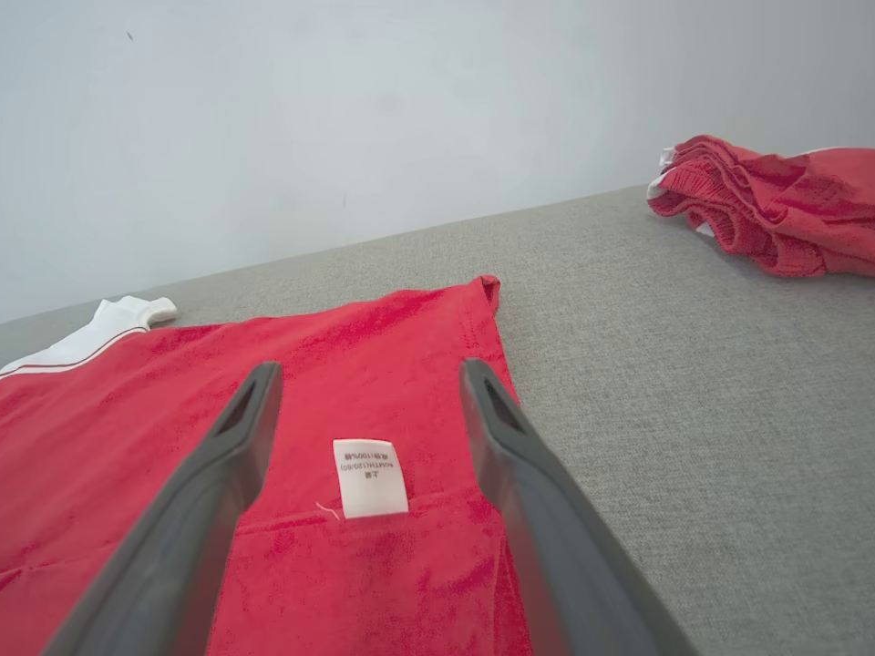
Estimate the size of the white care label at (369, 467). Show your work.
Real size ≈ 3.1 cm
Edge pixels: (365, 439), (376, 515)
Size in the image = sqrt((376 - 365)^2 + (515 - 439)^2) = 77 px
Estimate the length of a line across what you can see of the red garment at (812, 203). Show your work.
Real size ≈ 6.1 cm
Edge pixels: (805, 275), (817, 152)
Size in the image = sqrt((817 - 805)^2 + (275 - 152)^2) = 124 px
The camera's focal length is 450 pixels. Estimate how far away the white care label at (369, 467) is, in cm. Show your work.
Depth = focal length * real size / size in the image = 450 * 3.1 / 77 = 18.1 cm
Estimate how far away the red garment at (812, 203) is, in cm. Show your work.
Depth = focal length * real size / size in the image = 450 * 6.1 / 124 = 22.1 cm
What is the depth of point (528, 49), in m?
0.475
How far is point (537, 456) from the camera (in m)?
0.080
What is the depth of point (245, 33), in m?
0.489
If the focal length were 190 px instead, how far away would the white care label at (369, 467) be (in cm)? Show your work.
Depth = focal length * real size / size in the image = 190 * 3.1 / 77 = 7.6 cm
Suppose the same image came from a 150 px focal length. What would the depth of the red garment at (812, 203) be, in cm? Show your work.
Depth = focal length * real size / size in the image = 150 * 6.1 / 124 = 7.4 cm
